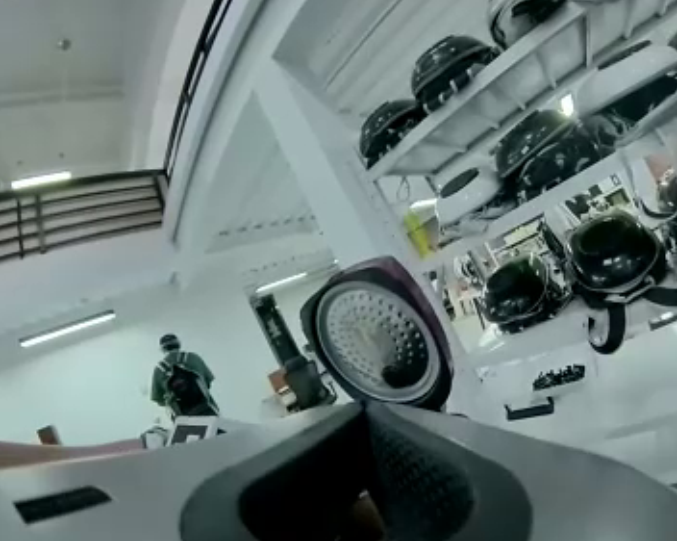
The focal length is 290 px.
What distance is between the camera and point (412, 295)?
1.299 ft

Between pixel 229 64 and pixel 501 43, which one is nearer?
pixel 501 43

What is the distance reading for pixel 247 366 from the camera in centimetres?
451.8

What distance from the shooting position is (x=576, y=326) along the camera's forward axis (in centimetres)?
77.4

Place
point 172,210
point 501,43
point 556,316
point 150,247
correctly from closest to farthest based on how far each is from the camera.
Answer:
point 501,43 < point 556,316 < point 172,210 < point 150,247

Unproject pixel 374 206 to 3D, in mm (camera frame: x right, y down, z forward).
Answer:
(146, -263, 1181)

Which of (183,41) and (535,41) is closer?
(535,41)

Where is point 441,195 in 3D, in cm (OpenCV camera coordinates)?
(39.8, -29.2, 106.5)

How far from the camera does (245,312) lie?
4879 millimetres

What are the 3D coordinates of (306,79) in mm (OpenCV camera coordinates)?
(-178, -976, 1334)

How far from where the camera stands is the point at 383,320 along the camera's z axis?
457 mm

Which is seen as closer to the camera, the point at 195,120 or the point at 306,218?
the point at 195,120

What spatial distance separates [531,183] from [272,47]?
1330 mm

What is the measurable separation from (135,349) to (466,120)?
181.43 inches

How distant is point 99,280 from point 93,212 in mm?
810

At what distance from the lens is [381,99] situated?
241.5 cm

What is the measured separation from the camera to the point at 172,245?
3.243 meters

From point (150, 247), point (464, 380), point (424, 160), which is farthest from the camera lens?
point (150, 247)

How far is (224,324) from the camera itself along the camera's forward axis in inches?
179.45

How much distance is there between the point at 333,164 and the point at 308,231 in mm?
3374

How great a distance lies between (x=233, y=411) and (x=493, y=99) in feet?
15.564

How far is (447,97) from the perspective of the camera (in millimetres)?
818

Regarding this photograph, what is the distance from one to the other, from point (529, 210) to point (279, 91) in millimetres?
1205
